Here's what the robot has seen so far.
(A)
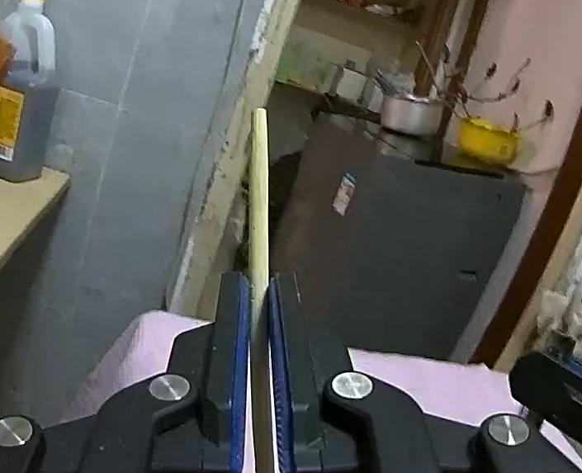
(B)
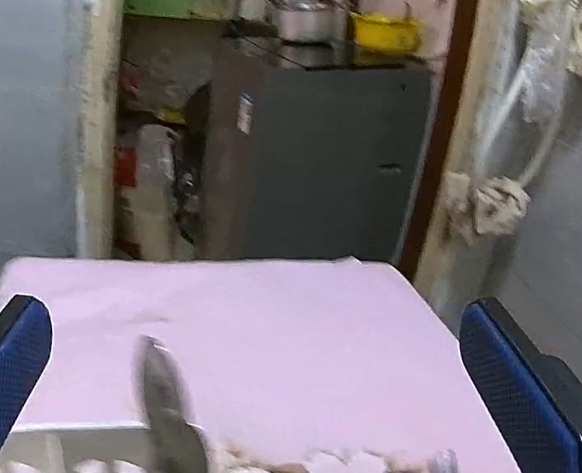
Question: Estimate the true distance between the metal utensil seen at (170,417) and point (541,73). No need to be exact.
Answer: 0.81 m

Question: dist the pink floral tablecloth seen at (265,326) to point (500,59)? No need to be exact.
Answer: 0.71 m

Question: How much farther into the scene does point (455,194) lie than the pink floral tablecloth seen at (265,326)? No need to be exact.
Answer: 0.44 m

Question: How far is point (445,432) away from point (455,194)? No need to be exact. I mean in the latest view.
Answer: 0.61 m

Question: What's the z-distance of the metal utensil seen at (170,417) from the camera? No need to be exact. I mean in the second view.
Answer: 0.20 m

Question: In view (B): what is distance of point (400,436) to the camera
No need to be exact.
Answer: 0.40 m

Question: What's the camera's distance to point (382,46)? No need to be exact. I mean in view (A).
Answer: 2.03 m

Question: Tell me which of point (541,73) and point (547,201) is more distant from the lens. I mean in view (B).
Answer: Point (547,201)

